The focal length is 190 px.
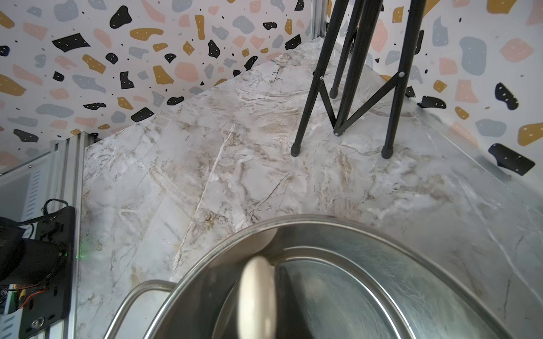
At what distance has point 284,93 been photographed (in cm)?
46.7

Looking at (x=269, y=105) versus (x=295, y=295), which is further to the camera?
(x=269, y=105)

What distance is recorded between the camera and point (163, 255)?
330 millimetres

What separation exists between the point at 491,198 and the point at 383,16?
380mm

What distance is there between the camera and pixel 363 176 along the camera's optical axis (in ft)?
1.131

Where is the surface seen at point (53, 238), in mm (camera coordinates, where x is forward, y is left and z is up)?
(364, 409, -125)

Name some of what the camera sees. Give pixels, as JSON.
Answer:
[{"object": "blurred spoon", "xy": [256, 296]}]

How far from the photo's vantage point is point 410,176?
1.093 feet

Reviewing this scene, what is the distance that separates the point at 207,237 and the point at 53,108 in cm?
48.2

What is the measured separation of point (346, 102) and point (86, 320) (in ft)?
1.740

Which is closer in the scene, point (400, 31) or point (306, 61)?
point (400, 31)

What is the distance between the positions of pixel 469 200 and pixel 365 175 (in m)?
0.156

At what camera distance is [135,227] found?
14.21 inches

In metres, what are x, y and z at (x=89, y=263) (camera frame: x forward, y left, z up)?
(0.341, 0.319, -0.160)

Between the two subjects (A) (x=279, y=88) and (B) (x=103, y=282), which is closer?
(B) (x=103, y=282)

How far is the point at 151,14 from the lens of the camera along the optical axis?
0.407 metres

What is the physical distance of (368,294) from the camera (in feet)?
0.865

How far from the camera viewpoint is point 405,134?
0.372 meters
